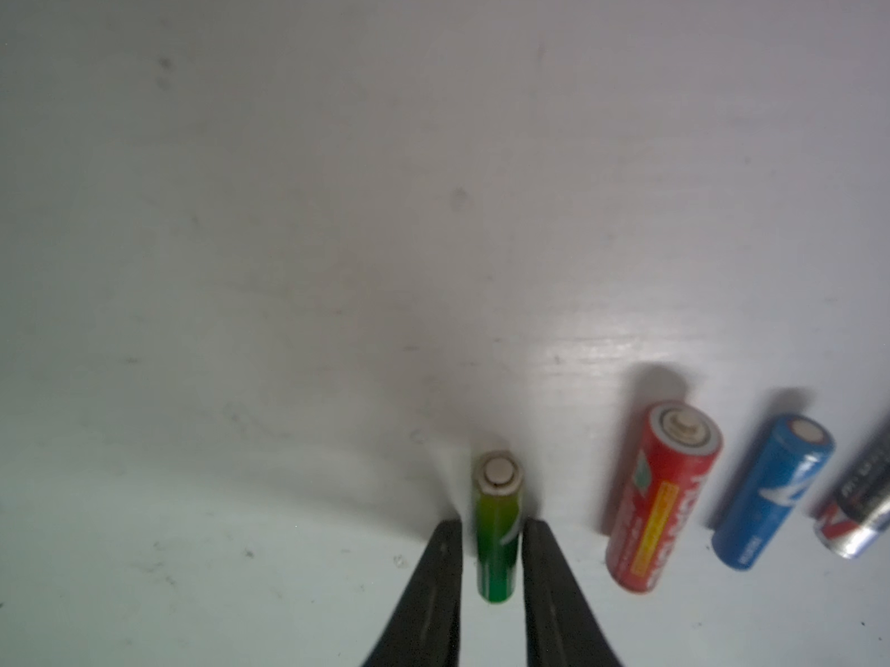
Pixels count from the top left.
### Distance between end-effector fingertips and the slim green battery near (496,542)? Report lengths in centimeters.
1.2 centimeters.

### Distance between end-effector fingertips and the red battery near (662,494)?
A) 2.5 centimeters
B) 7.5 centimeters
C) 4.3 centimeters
C)

